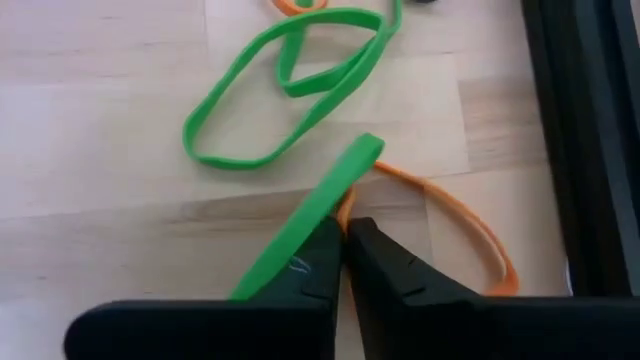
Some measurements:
Q1. Find the depth of the spot at pixel (293, 158).
A1. 8.6 centimeters

Q2. How far off is the spot at pixel (477, 204) from the black frame rail at (586, 119)?
A2. 3.8 centimeters

Q3. what is distance of the black frame rail at (586, 119) to the camera
A3. 8.9 centimeters

Q4. From the spot at pixel (582, 165), how far is the spot at pixel (430, 60)?
A4. 5.3 centimeters

Q5. Checking: how far is the spot at pixel (430, 60) from my camera right now?
A5. 9.0 centimeters

Q6. From this vantage point, how far off is the spot at pixel (146, 218)?
A6. 8.1 centimeters

